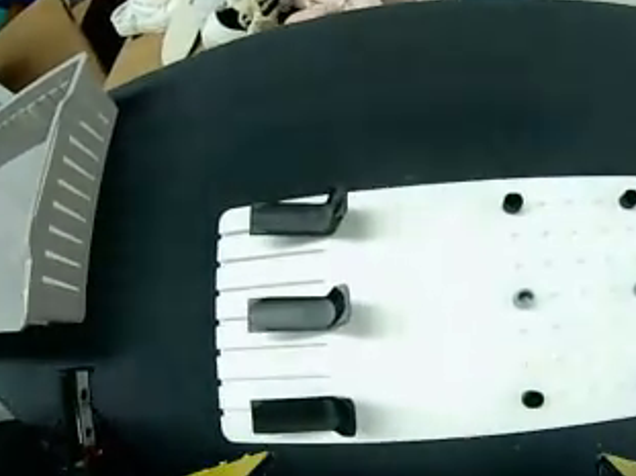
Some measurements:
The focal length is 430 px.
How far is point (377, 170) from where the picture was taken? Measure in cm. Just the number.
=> 29
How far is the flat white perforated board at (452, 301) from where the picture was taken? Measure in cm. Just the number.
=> 24
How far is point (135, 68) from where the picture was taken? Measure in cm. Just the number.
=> 80
